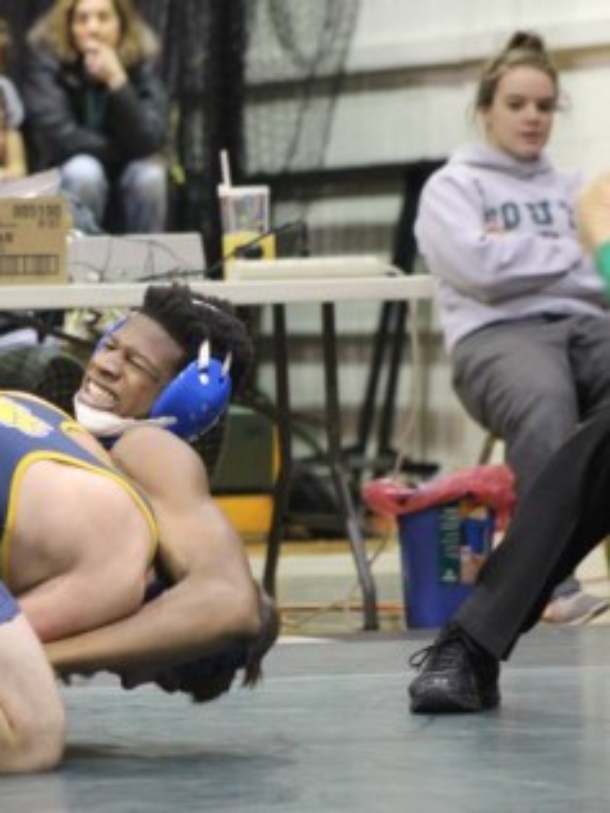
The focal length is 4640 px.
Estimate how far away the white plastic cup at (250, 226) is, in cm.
1160.6
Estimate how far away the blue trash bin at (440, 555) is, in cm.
1134.8
